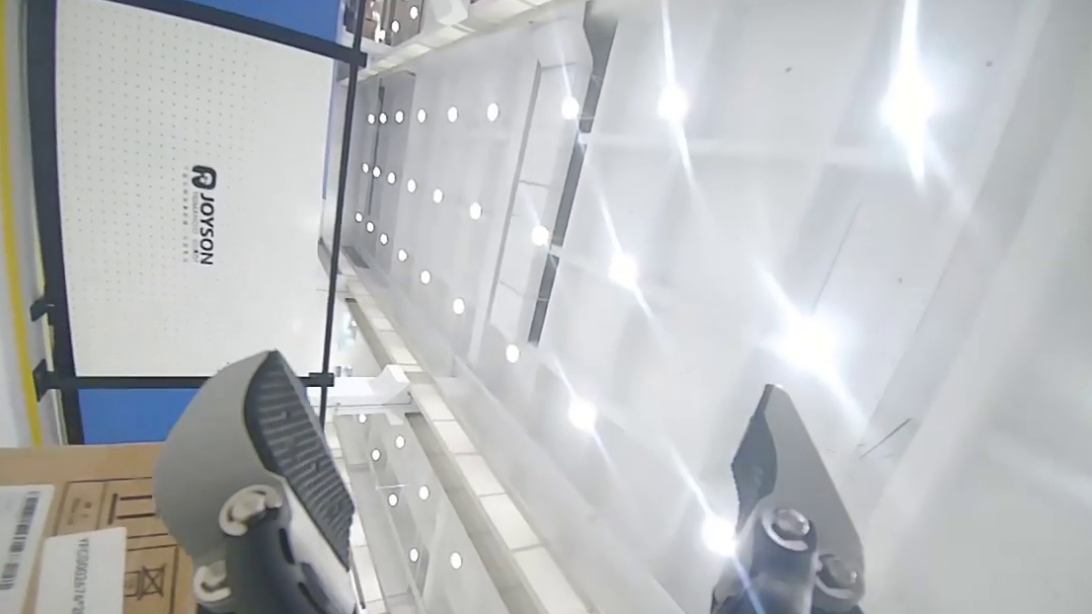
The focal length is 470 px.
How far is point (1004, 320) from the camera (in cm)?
256.4
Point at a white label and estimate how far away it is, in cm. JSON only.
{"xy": [83, 567], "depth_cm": 18.3}
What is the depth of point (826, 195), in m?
3.418
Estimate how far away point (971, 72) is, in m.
2.631
